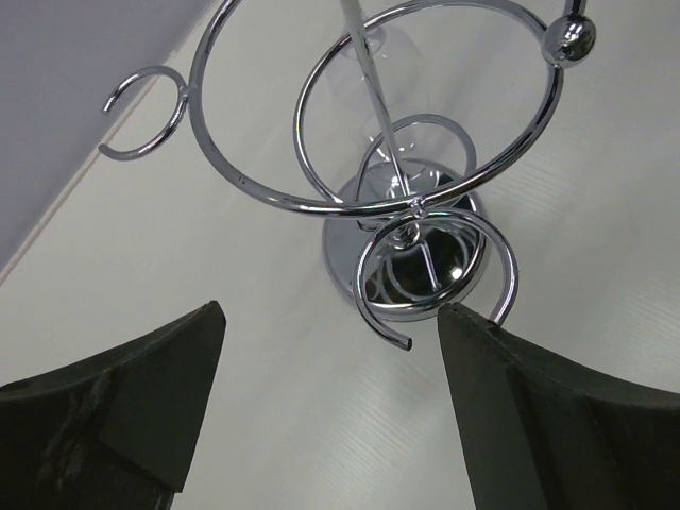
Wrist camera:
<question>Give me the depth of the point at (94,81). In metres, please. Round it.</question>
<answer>0.48</answer>
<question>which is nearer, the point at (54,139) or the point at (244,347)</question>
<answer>point at (244,347)</answer>
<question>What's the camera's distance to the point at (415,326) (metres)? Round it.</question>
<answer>0.35</answer>
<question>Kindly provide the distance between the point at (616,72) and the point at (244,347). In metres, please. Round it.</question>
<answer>0.42</answer>
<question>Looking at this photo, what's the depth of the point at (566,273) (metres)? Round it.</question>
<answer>0.33</answer>
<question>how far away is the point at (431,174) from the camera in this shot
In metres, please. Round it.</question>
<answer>0.36</answer>
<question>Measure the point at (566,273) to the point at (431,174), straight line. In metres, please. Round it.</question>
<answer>0.14</answer>
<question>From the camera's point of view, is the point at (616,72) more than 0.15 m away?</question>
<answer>Yes</answer>
